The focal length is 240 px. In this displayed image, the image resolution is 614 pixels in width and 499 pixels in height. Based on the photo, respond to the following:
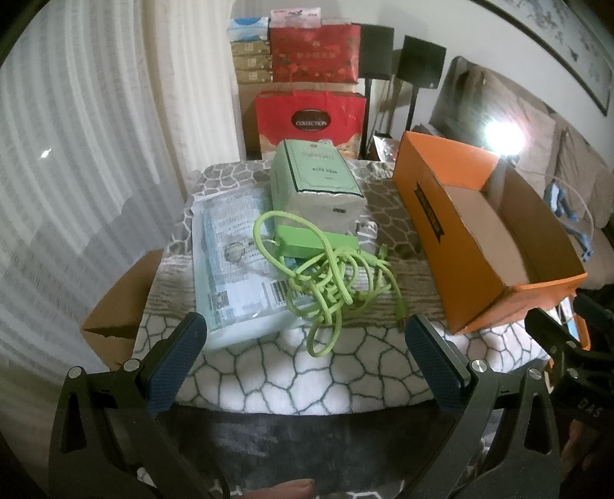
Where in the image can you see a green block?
[314, 242]

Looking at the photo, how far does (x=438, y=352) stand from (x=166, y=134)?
1.624ft

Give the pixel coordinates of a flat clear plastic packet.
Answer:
[238,269]

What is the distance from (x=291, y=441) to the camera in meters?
0.153

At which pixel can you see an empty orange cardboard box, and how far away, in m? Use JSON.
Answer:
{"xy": [475, 246], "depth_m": 0.171}

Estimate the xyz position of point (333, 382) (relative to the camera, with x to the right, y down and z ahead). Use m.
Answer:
(0.025, 0.121, 0.186)

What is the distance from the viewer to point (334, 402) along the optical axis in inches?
6.86

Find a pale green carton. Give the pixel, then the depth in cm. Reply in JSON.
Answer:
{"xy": [318, 184], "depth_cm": 24.2}

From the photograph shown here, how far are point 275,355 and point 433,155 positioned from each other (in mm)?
397

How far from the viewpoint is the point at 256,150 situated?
0.803m

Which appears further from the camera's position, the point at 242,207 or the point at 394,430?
the point at 242,207

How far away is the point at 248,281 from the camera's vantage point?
237 mm

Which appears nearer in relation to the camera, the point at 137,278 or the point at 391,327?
the point at 391,327

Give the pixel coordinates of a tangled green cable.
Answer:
(337, 276)

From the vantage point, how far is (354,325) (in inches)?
8.84

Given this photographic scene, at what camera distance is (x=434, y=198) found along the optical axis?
24.6 cm

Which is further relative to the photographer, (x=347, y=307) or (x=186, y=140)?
(x=186, y=140)

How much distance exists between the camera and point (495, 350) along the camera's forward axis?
7.38 inches

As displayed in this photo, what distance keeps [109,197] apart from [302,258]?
392mm

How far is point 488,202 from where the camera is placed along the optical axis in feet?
1.221

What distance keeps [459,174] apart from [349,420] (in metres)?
0.448

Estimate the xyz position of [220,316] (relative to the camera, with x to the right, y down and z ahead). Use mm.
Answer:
(-82, 67, 213)

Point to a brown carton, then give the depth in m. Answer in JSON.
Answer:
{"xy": [119, 311], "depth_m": 0.365}
